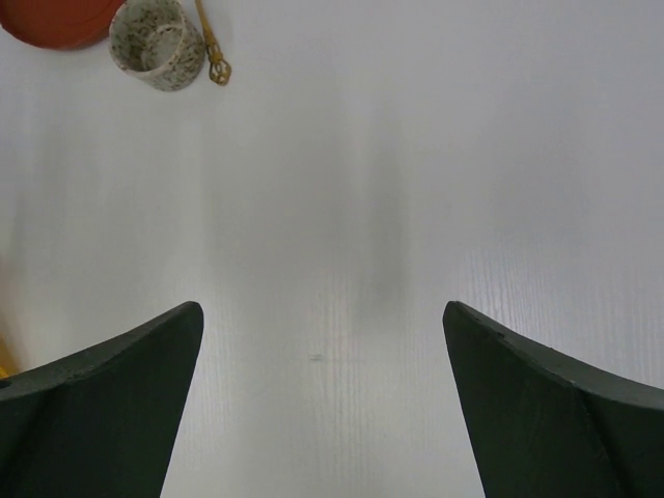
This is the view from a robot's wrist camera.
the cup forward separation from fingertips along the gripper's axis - 29.7 centimetres
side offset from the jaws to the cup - left by 15.3 centimetres
